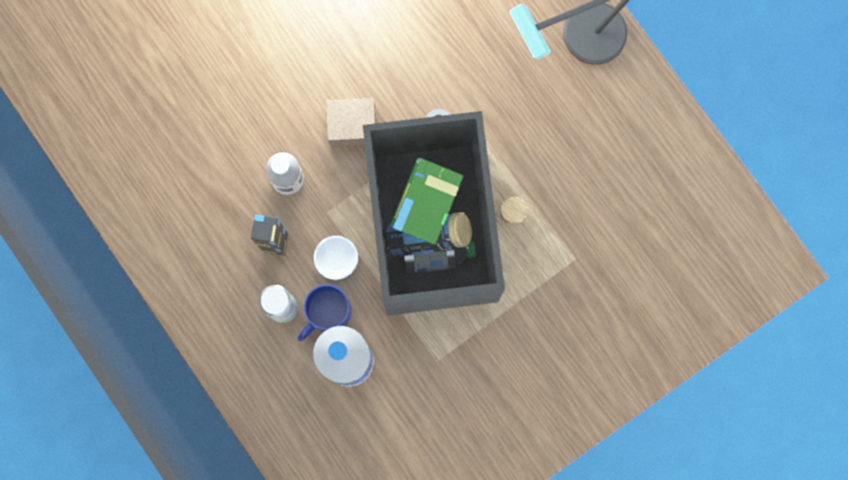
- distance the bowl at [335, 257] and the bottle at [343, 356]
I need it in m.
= 0.37
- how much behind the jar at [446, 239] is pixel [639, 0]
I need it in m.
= 1.19
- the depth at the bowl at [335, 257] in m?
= 2.47
